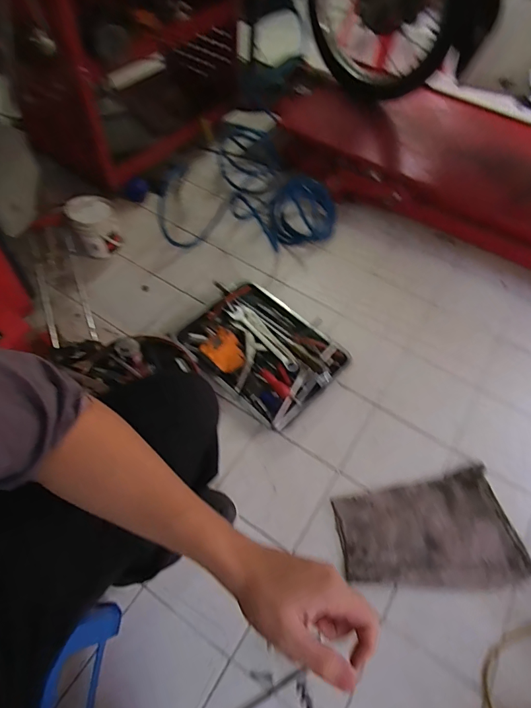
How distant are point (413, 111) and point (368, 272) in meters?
0.551

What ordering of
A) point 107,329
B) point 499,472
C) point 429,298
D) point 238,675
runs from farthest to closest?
point 429,298, point 107,329, point 499,472, point 238,675

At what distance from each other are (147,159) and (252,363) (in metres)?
0.828

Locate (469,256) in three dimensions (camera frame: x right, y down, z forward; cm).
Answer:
(65.6, -31.4, 132.0)

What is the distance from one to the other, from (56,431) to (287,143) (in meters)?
1.370

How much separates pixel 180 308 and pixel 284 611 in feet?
2.850

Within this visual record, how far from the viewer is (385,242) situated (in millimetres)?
1272

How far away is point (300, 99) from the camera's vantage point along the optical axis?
1.394 meters

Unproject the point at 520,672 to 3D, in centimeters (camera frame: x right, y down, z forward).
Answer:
(44.8, 56.1, 72.2)

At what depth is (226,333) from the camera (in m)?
0.948

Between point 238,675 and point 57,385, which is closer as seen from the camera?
point 57,385

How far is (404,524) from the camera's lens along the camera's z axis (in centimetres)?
83.6

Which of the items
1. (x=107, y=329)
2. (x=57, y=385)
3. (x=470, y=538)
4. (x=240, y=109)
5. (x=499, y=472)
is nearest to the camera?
(x=57, y=385)

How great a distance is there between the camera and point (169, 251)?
120.5cm

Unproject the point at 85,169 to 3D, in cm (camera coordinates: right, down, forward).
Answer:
(-54.3, -55.7, 123.6)

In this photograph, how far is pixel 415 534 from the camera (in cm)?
82.7

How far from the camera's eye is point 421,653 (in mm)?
730

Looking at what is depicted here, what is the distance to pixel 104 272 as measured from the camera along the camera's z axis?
3.777 feet

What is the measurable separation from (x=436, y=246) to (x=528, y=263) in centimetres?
30.3

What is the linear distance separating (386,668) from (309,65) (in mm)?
1668

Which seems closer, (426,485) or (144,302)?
(426,485)

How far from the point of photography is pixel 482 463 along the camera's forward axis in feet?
3.047

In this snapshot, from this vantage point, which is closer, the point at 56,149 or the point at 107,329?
the point at 107,329
